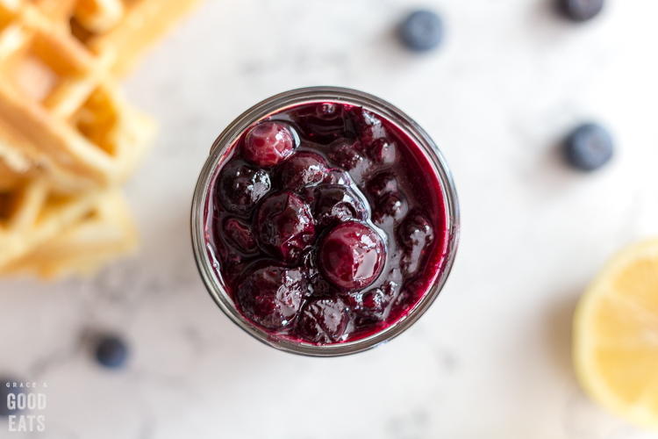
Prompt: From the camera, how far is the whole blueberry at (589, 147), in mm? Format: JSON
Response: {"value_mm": 269}

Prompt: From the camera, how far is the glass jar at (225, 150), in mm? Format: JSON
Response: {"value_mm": 214}

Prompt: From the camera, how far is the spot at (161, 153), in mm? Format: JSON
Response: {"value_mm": 270}

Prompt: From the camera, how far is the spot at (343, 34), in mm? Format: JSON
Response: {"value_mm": 272}

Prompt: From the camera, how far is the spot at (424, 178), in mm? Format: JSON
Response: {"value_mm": 216}

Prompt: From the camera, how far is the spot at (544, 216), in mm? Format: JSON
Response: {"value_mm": 276}

